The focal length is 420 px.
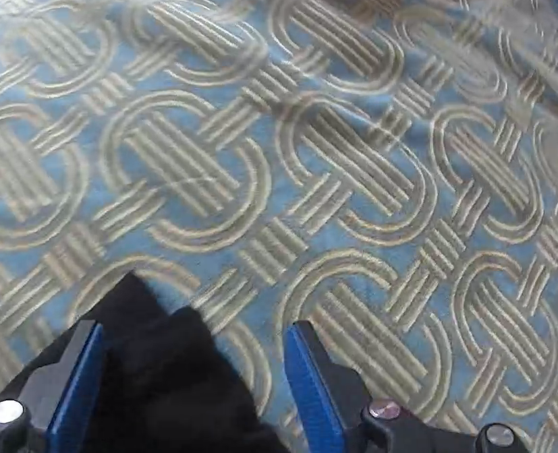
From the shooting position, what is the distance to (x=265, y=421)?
0.439 ft

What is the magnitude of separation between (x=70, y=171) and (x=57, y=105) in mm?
38

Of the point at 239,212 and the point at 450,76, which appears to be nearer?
the point at 239,212

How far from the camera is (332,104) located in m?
0.184

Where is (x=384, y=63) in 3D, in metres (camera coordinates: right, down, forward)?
(0.058, -0.084, 0.202)

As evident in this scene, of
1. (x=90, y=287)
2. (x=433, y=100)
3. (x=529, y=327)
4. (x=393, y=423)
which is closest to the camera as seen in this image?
(x=393, y=423)

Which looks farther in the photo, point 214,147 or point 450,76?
point 450,76

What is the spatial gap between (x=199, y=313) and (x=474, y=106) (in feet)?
0.593

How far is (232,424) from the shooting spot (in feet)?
0.424

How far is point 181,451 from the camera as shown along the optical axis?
12.2 centimetres

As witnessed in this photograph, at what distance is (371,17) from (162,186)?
0.158 metres

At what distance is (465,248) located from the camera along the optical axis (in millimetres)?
173

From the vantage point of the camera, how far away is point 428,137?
0.623 feet

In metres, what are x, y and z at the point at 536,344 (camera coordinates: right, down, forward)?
(0.124, 0.053, 0.163)

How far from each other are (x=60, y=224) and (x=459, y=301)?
0.166 metres

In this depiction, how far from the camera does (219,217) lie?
0.158 m

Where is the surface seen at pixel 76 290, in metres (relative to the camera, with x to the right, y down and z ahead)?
(-0.073, 0.024, 0.138)

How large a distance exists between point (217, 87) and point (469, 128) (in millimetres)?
130

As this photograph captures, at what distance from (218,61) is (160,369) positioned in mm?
139

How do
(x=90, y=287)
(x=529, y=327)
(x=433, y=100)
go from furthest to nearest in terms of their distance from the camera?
(x=433, y=100), (x=529, y=327), (x=90, y=287)

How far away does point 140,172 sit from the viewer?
16.0cm

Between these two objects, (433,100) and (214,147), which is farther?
(433,100)

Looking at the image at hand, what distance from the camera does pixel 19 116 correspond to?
160mm
